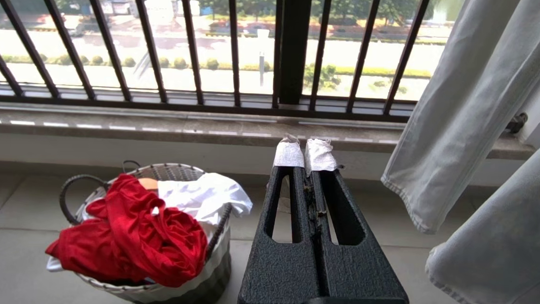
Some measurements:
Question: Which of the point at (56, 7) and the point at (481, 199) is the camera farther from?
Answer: The point at (481, 199)

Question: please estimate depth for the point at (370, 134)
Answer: 1104 millimeters

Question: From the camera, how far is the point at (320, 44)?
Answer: 940 millimeters

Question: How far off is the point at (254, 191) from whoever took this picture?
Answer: 1278 millimeters

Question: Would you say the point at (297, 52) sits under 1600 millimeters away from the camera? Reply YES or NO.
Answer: YES

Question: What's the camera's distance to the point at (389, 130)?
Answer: 1120 millimeters

